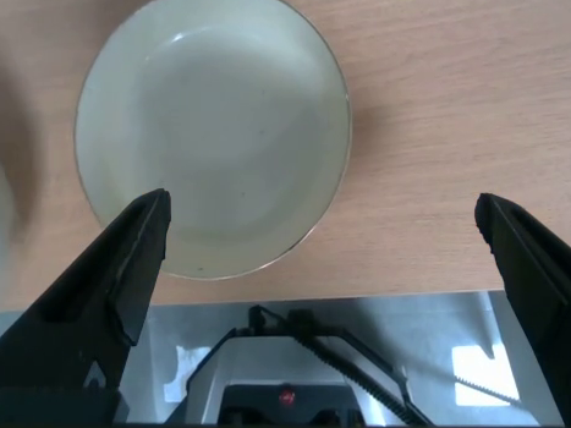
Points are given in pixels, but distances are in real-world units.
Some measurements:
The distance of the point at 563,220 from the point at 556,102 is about 0.055 m.
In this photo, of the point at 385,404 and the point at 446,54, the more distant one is the point at 385,404.
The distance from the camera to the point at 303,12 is 0.214 m.
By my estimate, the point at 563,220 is 0.175 m from the camera.
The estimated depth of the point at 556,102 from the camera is 0.181 m.
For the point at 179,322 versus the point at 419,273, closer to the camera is the point at 419,273.
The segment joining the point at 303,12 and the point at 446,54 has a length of 0.078 m.
